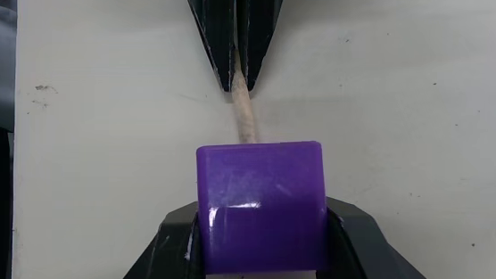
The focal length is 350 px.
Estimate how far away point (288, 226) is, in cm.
7.7
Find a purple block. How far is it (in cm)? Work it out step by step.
Position in the image: (261, 192)
Endpoints: (259, 144), (264, 271)
Size in the image = √((264 - 259)² + (271 - 144)²) = 127 px
Actual size ≈ 2.9 cm
Distance from the camera = focal length · actual size / size in the image = 350 · 2.9 / 127 = 8.0 cm
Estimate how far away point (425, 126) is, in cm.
10.8
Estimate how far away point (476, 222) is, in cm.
10.0
